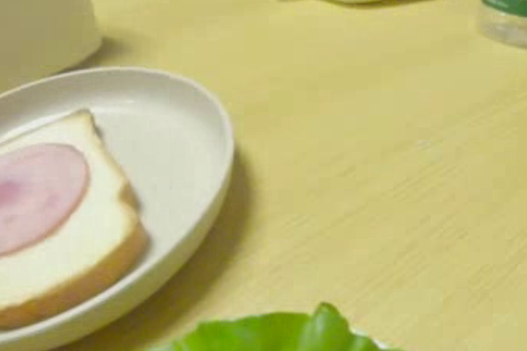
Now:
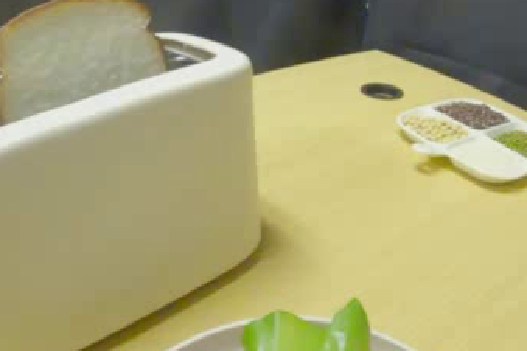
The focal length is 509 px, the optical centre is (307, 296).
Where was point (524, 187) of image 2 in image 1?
[391, 6]
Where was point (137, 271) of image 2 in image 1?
out of view
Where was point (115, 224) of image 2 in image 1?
out of view
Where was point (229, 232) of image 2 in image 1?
[59, 40]
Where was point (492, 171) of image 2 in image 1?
out of view
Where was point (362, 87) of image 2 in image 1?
out of view
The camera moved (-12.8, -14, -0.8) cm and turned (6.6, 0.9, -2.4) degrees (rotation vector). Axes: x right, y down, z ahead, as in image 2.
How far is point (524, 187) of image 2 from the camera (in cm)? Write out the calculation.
Match in image 1: (391, 6)
Lens distortion: too large to triangulate
Depth ≈ 45.4 cm
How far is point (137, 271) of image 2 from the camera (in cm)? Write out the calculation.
Match in image 1: out of view, so can't triangulate
Depth ≈ 29.0 cm
